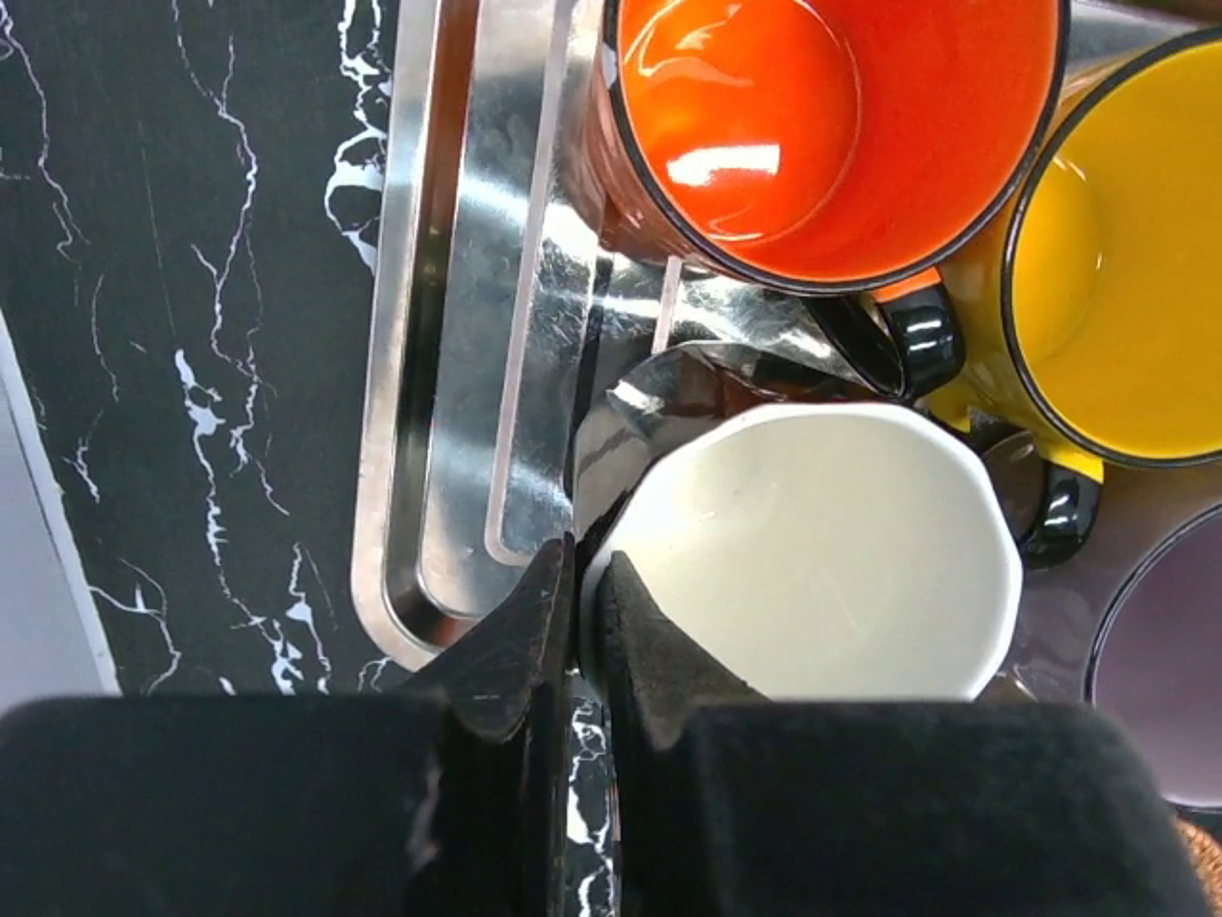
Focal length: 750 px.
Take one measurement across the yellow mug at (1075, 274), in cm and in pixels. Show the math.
Real size ≈ 10.4 cm
Opposite edges: (1075, 79), (1075, 549)
Size in the image = 549 − 79 = 470 px
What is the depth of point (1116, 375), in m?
0.202
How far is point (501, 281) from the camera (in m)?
0.225
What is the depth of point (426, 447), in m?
0.236
